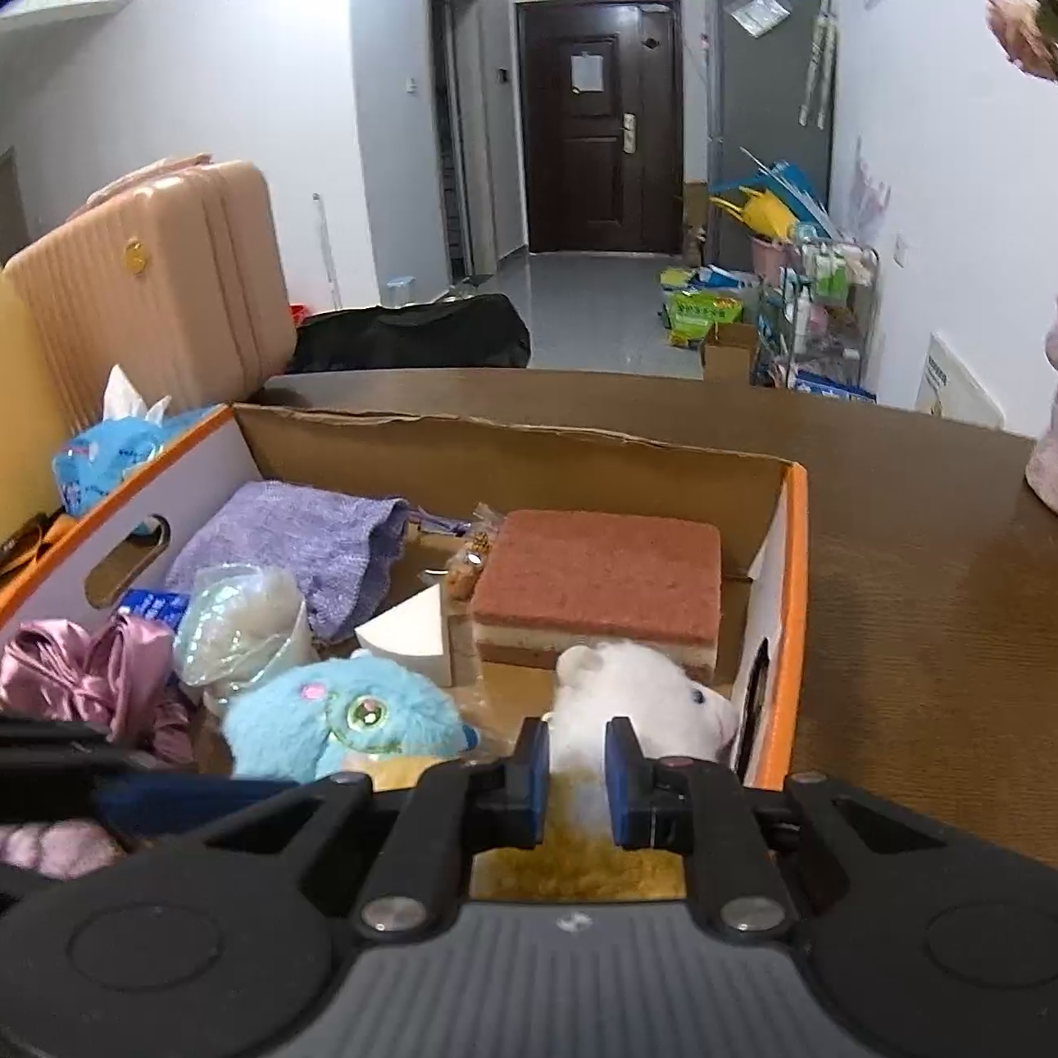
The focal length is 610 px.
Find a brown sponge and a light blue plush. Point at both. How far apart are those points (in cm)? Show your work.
Brown sponge: at (564, 578), depth ≈ 24.6 cm
Light blue plush: at (295, 726), depth ≈ 18.6 cm
Gap across the image ≈ 10.3 cm
Depth gap = 24.6 - 18.6 = 6.0 cm
Distance = √(gap across the image² + depth gap²) = √(10.3² + 6.0²) = 11.9 cm
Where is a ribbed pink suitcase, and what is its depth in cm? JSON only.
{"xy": [163, 279], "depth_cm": 33.7}
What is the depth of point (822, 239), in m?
1.62
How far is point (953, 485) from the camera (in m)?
0.35
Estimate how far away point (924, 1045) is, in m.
0.03
